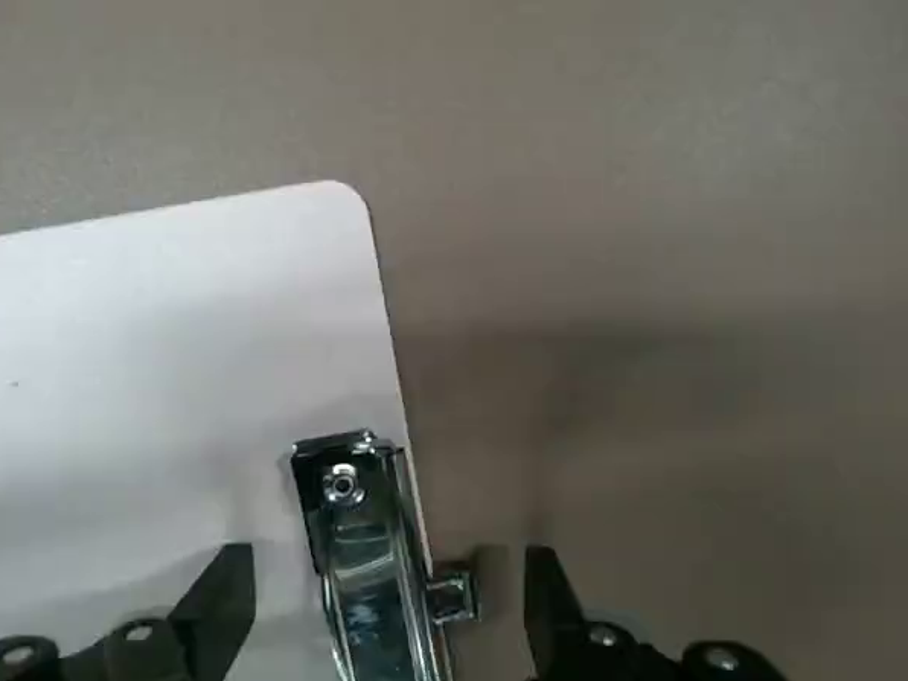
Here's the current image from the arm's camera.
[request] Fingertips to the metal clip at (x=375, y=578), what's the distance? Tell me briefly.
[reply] From the end effector fingertips to the metal clip at (x=375, y=578) it is 9 millimetres.
